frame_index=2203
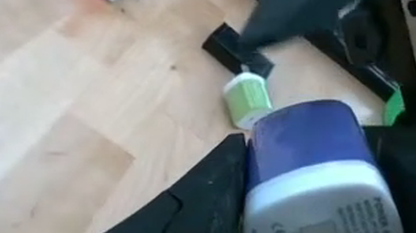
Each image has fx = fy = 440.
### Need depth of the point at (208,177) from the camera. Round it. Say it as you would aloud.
Eight centimetres

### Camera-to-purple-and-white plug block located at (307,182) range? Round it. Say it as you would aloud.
Eight centimetres

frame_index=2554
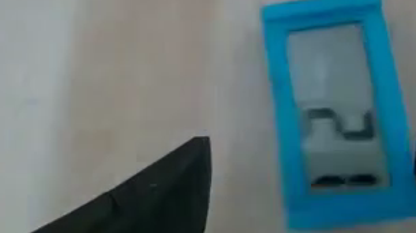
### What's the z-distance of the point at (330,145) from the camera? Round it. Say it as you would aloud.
Twelve centimetres

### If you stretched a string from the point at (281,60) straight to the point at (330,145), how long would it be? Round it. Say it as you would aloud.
Three centimetres

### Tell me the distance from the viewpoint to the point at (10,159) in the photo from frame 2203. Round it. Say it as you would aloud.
Twenty-four centimetres

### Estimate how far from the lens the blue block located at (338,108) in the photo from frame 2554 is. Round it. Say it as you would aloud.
Twelve centimetres

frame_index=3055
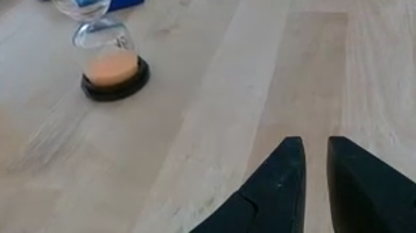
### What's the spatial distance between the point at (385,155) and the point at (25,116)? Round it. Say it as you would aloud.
Twenty-three centimetres

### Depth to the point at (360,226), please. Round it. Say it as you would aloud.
Eight centimetres

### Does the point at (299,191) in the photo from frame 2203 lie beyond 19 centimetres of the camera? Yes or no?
No

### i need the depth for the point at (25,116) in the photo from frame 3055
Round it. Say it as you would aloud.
Thirty-one centimetres

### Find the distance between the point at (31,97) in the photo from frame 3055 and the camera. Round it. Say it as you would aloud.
Thirty-two centimetres

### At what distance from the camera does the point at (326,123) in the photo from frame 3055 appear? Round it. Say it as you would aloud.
Twenty-five centimetres

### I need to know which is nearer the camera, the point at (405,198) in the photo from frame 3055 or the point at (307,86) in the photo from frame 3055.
The point at (405,198) in the photo from frame 3055

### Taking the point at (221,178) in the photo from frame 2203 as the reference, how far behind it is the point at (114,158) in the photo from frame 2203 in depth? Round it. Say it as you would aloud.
Nineteen centimetres

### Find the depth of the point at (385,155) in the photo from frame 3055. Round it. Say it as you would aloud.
Twenty-two centimetres

